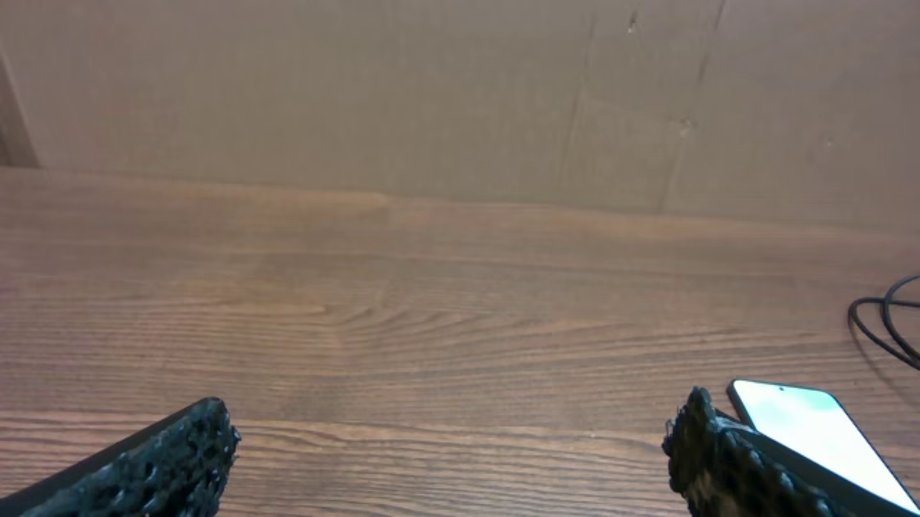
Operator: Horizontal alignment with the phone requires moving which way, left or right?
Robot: Right.
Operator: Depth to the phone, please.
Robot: ~32.3cm.
